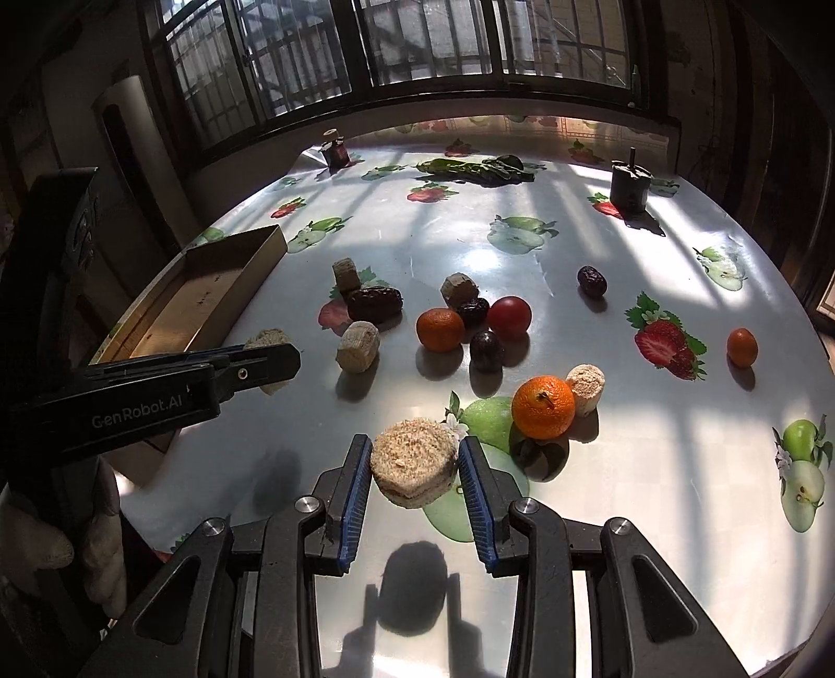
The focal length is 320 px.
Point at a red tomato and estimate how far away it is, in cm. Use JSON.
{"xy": [510, 316], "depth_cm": 20.3}
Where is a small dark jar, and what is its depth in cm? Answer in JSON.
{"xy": [335, 152], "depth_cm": 61.0}
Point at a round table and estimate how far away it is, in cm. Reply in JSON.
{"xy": [653, 470], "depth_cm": 13.7}
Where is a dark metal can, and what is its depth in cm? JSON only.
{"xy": [629, 188], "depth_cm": 30.4}
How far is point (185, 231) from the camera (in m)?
1.49
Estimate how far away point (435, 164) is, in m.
0.45
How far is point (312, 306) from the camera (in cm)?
28.3
